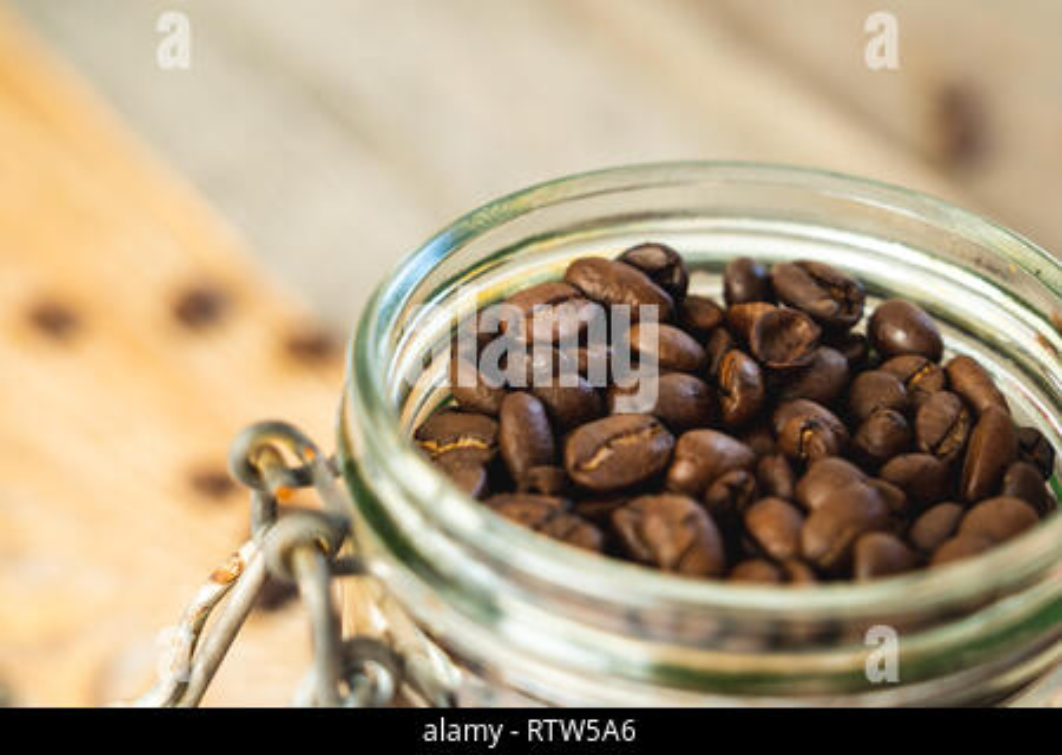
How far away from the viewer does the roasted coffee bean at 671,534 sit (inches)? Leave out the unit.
7
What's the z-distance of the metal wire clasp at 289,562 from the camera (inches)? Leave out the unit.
8
